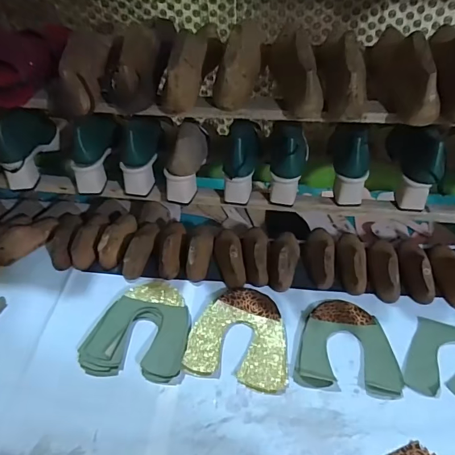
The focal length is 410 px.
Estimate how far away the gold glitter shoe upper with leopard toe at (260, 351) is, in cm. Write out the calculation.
Opposite edges: (184, 353), (286, 353)
Actual size ≈ 16.9 cm
Size in the image = 286 − 184 = 102 px
Distance = focal length × actual size ÷ size in the image = 410 × 16.9 ÷ 102 = 67.9 cm
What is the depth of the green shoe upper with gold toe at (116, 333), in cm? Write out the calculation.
Opposite edges: (78, 349), (185, 349)
Actual size ≈ 18.1 cm
Size in the image = 185 − 78 = 107 px
Distance = focal length × actual size ÷ size in the image = 410 × 18.1 ÷ 107 = 69.4 cm
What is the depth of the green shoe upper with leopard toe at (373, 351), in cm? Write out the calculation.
Opposite edges: (296, 369), (400, 370)
Actual size ≈ 16.8 cm
Size in the image = √((400 − 296)² + (370 − 369)²) = 104 px
Distance = focal length × actual size ÷ size in the image = 410 × 16.8 ÷ 104 = 66.2 cm
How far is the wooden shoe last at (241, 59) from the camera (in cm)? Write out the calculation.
Opposite edges: (253, 20), (223, 110)
Actual size ≈ 14.5 cm
Size in the image = √((253 − 223)² + (110 − 20)²) = 95 px
Distance = focal length × actual size ÷ size in the image = 410 × 14.5 ÷ 95 = 62.6 cm
